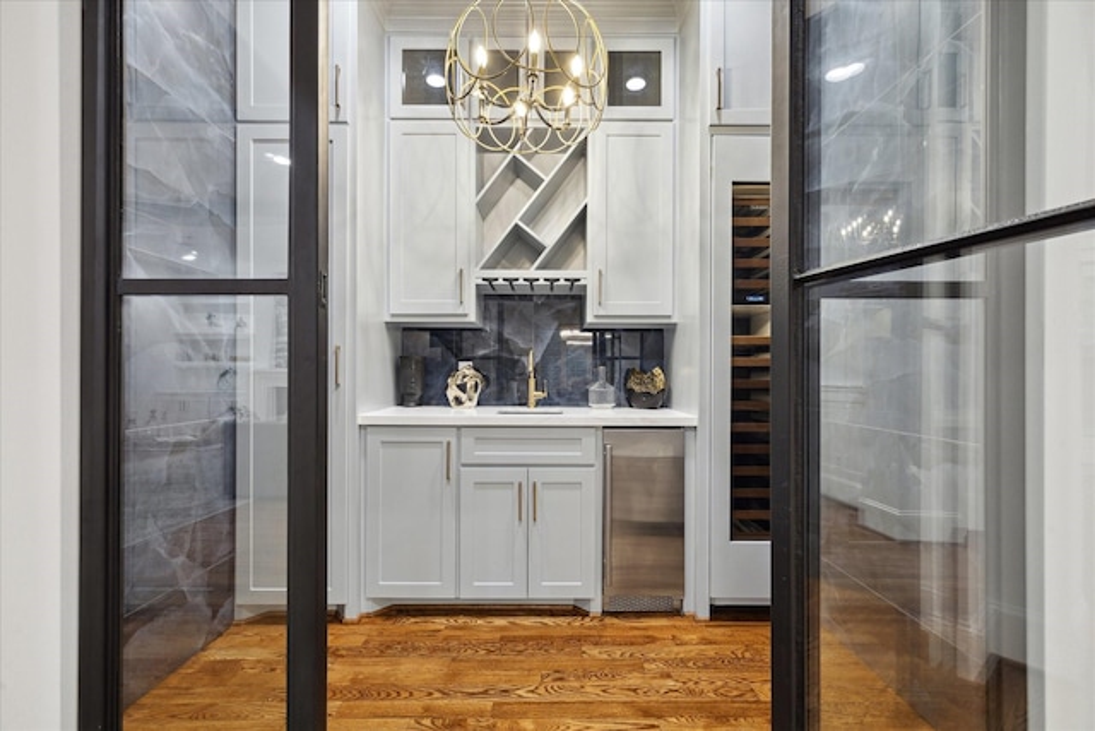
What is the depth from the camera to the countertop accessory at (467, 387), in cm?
326.8
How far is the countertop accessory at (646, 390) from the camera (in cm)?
319.5
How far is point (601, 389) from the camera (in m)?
3.266
